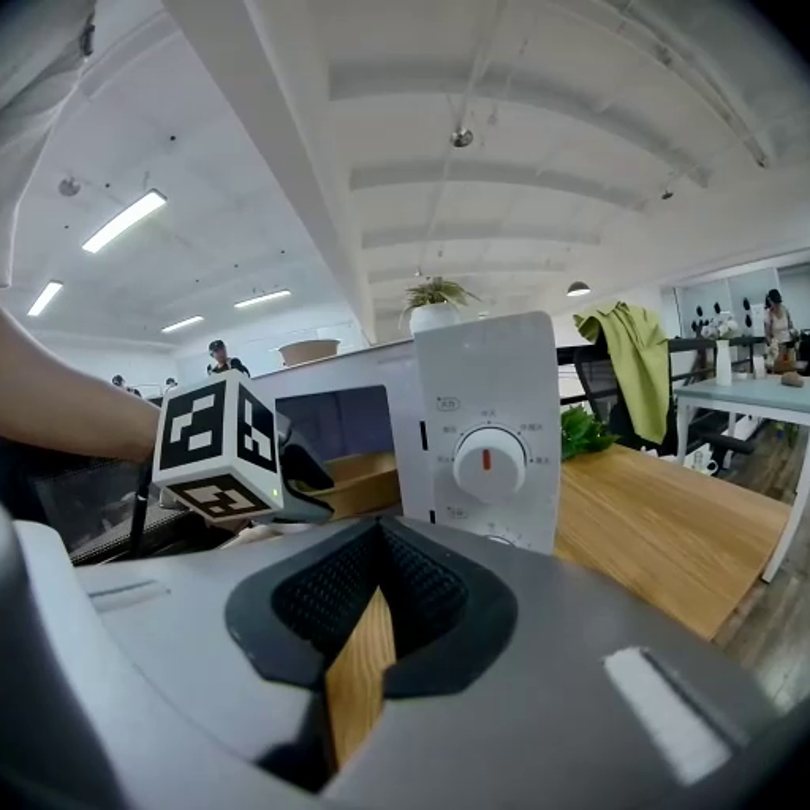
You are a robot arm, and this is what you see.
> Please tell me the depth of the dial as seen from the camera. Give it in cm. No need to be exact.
roughly 11 centimeters
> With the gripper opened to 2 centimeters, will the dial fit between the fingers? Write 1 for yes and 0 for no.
0
